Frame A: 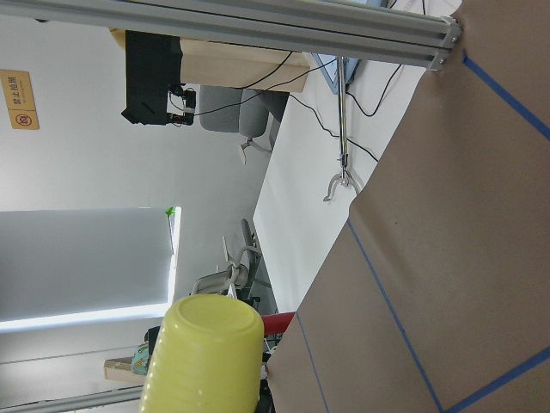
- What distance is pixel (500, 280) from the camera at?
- Approx. 0.505 m.
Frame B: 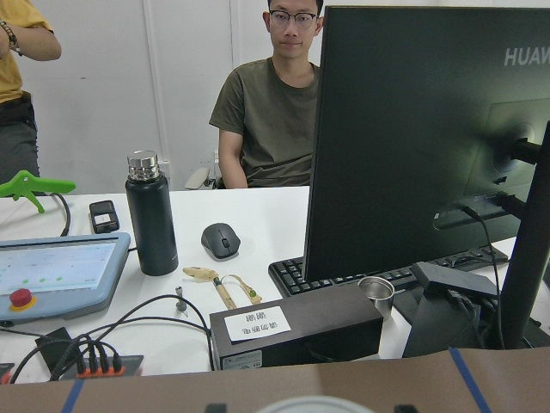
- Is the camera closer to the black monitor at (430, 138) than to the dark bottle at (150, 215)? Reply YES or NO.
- YES.
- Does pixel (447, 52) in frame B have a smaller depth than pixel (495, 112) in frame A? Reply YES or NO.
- YES.
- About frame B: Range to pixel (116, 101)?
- Approx. 2.118 m.
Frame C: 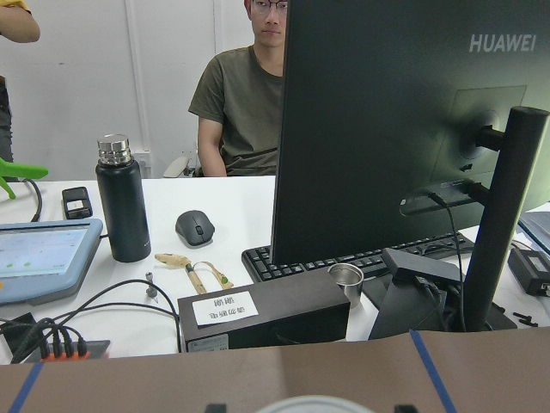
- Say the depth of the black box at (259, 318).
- Approx. 0.519 m.
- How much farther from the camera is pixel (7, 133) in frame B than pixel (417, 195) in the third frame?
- 0.749 m.
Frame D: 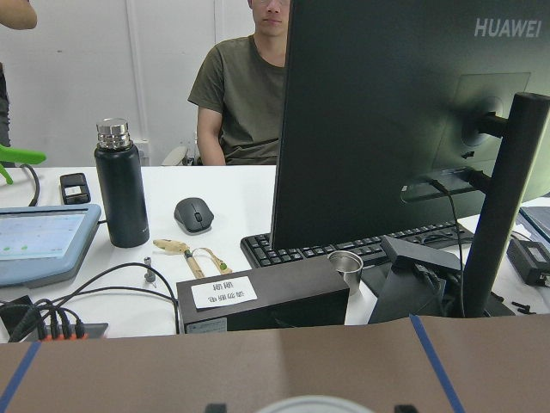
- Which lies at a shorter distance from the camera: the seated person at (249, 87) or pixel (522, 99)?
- Pixel (522, 99).
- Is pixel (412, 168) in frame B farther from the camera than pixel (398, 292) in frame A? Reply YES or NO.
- NO.
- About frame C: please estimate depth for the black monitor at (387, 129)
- Approx. 0.452 m.
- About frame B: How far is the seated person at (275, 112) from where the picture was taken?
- Approx. 1.361 m.
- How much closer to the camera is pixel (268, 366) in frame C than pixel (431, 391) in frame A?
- 0.218 m.
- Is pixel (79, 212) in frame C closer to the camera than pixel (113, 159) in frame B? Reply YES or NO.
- YES.
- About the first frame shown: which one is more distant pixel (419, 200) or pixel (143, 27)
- Pixel (419, 200).
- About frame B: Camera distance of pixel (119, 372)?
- Approx. 0.509 m.
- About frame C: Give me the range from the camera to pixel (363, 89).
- Approx. 0.416 m.
